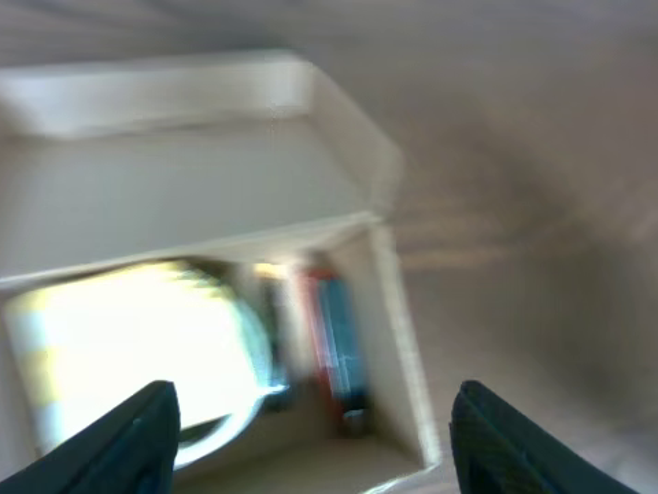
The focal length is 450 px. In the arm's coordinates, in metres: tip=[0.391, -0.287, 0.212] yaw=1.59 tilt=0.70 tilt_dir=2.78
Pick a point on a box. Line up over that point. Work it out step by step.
Box: at (203, 155)
Going straight down, the gripper lands at: (231, 362)
Error right in the image ≈ -0.017 m
Error up in the image ≈ 0.120 m
Image right, in the arm's axes = (cos(yaw), sin(yaw)) = (cos(1.59), sin(1.59)) = (-0.019, 1.000)
Image up, in the arm's axes = (-sin(yaw), cos(yaw)) = (-1.000, -0.019)
Move = error right × image right + error up × image up = -0.017 × (-0.019, 1.000) + 0.120 × (-1.000, -0.019) = (-0.120, -0.019) m
Target = tip + move = (0.391, -0.287) + (-0.120, -0.019) = (0.271, -0.306) m
Distance to move = √((-0.120)² + (-0.019)²) = 0.121 m
Lined up already (within 0.02 m)? 0.121 ≥ 0.02, so no
